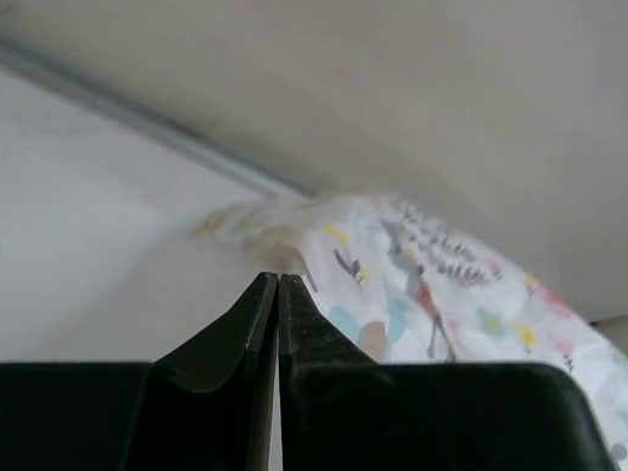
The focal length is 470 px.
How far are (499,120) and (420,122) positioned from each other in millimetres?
77

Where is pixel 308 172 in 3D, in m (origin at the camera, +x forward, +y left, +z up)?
(0.600, 0.007, 0.081)

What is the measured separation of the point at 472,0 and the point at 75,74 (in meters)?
0.394

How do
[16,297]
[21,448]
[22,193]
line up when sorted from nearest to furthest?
[21,448] → [16,297] → [22,193]

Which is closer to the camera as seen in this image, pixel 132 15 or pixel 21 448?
pixel 21 448

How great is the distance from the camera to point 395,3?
380 millimetres

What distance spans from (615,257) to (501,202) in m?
0.228

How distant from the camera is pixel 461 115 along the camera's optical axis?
0.483m

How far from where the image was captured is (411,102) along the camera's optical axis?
474mm

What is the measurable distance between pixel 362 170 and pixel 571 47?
255 millimetres

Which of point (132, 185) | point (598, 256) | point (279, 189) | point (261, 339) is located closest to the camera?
point (261, 339)

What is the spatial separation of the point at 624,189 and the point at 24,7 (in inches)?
26.13

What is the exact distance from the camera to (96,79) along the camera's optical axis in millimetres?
494

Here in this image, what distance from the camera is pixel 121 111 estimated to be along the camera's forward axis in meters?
0.504

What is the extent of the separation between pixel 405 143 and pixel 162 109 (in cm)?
27.7

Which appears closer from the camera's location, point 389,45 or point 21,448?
point 21,448

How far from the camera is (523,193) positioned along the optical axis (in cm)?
58.9

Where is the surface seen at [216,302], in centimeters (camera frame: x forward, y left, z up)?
(50.0, 10.4, -7.1)

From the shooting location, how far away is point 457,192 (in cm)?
60.3

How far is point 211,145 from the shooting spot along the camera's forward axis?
0.559 metres

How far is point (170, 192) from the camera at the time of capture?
1.671 ft

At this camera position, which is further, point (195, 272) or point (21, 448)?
point (195, 272)

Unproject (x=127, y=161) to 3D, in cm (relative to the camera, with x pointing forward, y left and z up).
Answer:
(49.0, 19.8, 7.9)
